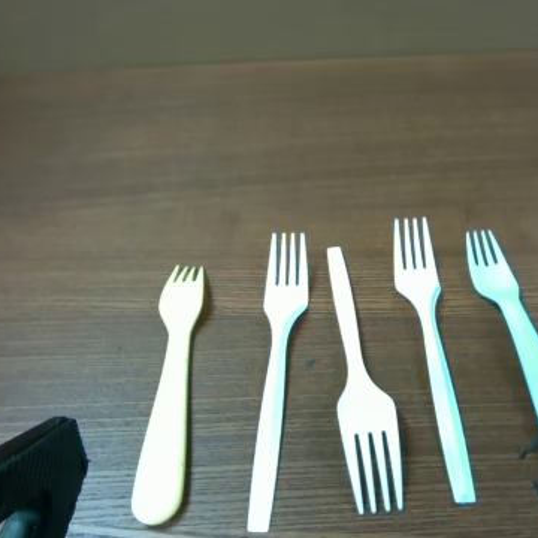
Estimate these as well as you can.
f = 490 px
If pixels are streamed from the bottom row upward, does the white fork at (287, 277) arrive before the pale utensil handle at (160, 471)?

No.

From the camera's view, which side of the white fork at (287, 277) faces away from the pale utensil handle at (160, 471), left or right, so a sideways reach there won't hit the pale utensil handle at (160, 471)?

Right.

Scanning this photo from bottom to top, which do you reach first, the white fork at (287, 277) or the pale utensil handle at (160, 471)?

The pale utensil handle.

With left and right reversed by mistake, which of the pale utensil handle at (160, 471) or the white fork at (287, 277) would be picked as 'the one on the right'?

The pale utensil handle.

